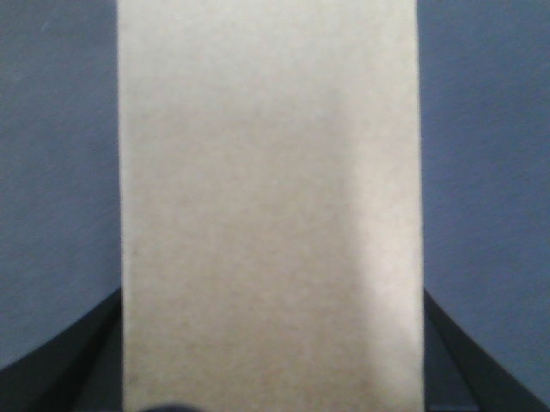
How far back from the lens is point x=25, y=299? ~0.289 meters.
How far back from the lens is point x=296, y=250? ~0.079 meters.
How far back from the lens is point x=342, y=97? ~0.081 meters.
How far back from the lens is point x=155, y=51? ~0.080 meters.
